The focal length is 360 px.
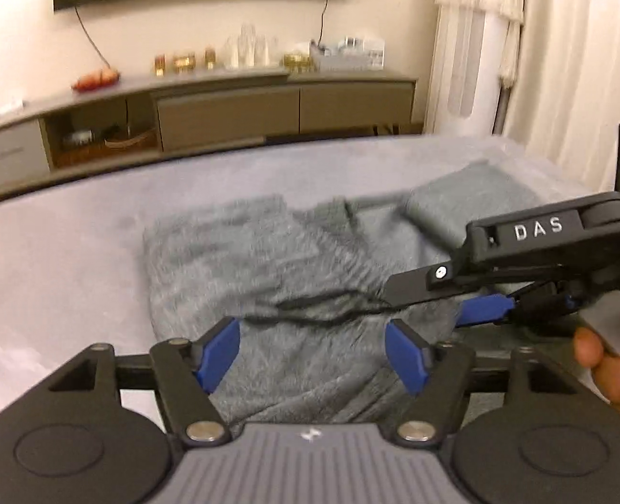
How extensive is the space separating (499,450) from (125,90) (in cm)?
147.5

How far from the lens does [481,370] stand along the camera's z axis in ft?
0.286

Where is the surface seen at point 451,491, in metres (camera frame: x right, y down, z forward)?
(0.023, 0.039, 0.046)

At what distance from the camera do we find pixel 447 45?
1476 mm

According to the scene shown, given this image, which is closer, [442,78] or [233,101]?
[233,101]

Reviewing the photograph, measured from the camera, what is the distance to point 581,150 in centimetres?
129.3

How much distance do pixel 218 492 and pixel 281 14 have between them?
71.06 inches

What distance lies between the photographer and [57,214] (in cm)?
37.8

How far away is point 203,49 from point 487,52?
1345 millimetres

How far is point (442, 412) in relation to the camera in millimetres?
65

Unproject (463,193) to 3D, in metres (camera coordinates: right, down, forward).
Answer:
(0.162, -0.062, 0.356)

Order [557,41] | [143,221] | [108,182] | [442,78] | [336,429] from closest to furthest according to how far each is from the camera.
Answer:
1. [336,429]
2. [143,221]
3. [108,182]
4. [557,41]
5. [442,78]

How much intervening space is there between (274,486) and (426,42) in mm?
2177

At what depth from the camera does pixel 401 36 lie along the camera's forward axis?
166.6cm

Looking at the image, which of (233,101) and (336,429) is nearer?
(336,429)

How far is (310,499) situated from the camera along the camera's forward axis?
4.6cm

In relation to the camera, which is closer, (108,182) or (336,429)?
(336,429)

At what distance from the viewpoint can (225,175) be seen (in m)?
0.462

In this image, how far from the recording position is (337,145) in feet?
1.855

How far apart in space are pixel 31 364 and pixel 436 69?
1.935 meters

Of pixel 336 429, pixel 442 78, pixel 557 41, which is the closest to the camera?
pixel 336 429

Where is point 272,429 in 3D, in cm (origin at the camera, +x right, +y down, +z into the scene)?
(-0.7, 3.3, 6.2)

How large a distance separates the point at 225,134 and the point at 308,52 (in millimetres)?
623
